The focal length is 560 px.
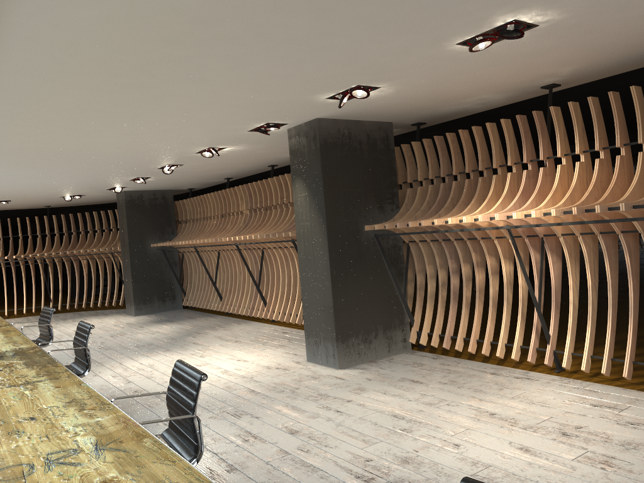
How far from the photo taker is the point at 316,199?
6.24m

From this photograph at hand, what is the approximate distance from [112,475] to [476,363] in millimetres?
4626

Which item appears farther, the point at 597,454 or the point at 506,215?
the point at 506,215

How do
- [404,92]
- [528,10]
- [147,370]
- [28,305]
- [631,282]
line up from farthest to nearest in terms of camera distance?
[28,305], [147,370], [404,92], [631,282], [528,10]

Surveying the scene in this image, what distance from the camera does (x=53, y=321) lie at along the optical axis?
1257cm

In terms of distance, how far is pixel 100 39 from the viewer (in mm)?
3297

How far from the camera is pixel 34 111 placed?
4833 millimetres

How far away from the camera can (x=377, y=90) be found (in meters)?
5.11

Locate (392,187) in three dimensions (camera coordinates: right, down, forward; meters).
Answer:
(0.85, -0.53, 6.71)

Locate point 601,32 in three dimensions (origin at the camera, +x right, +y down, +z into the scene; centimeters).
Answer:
(199, -142, 397)

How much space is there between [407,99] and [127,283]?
9.05 meters

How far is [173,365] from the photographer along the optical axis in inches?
276

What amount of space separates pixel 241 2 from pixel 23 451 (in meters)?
2.35

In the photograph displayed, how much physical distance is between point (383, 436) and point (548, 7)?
10.1 feet

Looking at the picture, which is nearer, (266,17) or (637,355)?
(266,17)

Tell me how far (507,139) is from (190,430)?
4263mm

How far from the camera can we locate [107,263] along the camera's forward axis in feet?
46.7

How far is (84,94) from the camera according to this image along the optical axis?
4419 millimetres

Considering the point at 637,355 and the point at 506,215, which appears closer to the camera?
the point at 506,215

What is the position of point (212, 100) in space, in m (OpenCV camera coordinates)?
(-0.98, -1.17, 4.99)

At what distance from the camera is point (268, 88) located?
15.5 ft

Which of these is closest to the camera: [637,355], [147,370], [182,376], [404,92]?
[182,376]

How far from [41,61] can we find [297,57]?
1.68 metres
